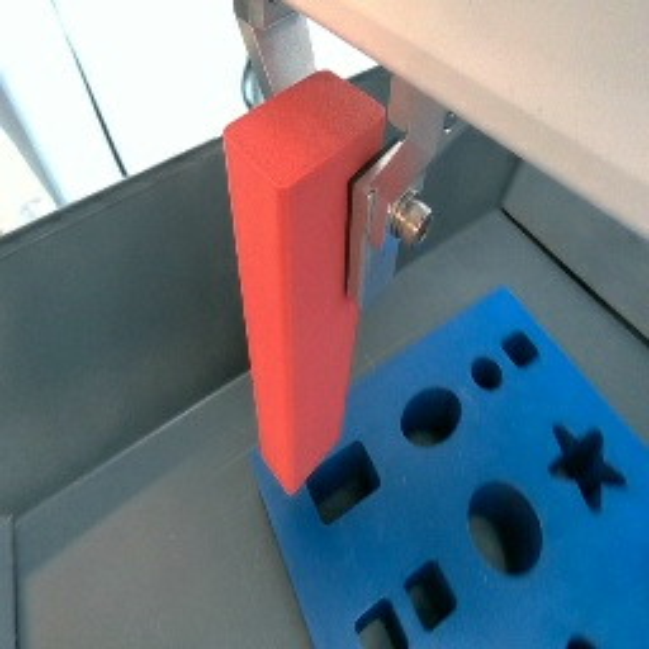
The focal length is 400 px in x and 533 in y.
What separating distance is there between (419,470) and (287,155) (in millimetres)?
197

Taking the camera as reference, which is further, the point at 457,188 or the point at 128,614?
the point at 457,188

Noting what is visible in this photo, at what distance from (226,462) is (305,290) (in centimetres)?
22.0

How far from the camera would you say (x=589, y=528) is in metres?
0.233

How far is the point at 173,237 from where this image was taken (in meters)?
0.284

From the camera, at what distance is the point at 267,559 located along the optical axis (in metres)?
0.280

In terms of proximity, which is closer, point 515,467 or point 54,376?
point 515,467

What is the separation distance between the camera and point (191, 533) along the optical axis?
0.290 metres

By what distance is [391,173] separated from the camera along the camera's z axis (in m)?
0.112

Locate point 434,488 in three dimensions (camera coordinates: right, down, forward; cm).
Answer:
(7.4, 7.7, 24.8)

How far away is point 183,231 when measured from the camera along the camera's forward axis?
286mm

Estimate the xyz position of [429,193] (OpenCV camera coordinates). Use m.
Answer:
(0.110, -0.096, 0.387)

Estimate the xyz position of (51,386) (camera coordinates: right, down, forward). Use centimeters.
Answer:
(-18.8, 3.3, 27.8)

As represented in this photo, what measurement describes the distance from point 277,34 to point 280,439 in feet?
0.402

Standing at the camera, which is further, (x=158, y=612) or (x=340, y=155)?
(x=158, y=612)

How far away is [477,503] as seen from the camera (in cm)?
26.4

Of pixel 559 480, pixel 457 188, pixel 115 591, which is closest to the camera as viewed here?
pixel 559 480

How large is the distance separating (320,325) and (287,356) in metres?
0.015

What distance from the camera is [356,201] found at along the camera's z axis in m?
0.115

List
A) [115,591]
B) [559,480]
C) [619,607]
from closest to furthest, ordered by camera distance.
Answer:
[619,607] < [559,480] < [115,591]

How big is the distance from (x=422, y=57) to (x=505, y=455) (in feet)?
0.763

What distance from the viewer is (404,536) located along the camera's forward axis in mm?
236

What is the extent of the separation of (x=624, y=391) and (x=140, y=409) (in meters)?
0.402
